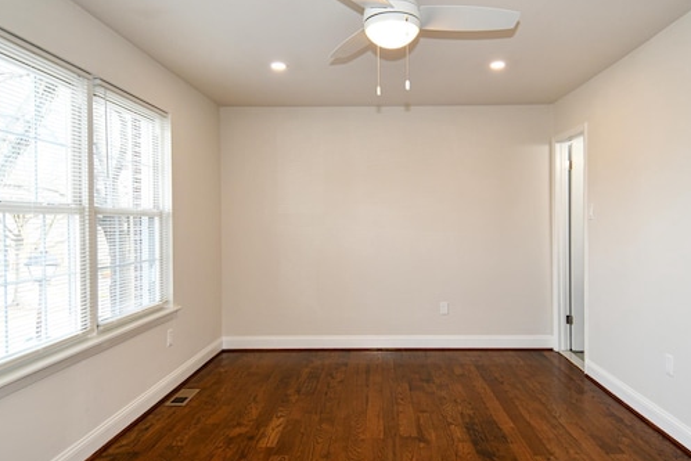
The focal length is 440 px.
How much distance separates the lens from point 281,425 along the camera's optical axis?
2.87 meters

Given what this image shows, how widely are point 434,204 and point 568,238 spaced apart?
1382mm

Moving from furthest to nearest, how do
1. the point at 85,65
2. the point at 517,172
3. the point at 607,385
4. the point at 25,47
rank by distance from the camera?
the point at 517,172, the point at 607,385, the point at 85,65, the point at 25,47

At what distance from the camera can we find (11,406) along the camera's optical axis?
2026mm

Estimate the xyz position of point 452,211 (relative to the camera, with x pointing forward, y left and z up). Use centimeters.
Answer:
(453, -112, 20)

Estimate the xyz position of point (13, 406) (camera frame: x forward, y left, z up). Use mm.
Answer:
(2032, 1494, -796)

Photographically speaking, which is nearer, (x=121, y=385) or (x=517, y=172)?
(x=121, y=385)

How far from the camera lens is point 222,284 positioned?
4662 millimetres

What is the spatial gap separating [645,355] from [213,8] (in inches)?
137

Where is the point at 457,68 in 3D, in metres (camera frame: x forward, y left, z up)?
(3.41, -0.88, 1.26)

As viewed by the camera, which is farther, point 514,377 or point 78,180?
point 514,377

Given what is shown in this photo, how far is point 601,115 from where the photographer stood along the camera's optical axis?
3425mm

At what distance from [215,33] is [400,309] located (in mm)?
3040

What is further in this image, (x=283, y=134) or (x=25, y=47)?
(x=283, y=134)

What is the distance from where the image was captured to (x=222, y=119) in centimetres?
468

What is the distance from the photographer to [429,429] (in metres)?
2.75

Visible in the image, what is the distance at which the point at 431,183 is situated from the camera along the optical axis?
14.9 ft

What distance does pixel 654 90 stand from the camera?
2.76 meters

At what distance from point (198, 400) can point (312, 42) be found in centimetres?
271

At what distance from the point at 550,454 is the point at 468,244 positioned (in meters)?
2.40

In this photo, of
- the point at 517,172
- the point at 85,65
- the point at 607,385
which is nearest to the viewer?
the point at 85,65

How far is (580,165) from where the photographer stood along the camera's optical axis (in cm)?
415

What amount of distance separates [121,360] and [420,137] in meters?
3.33
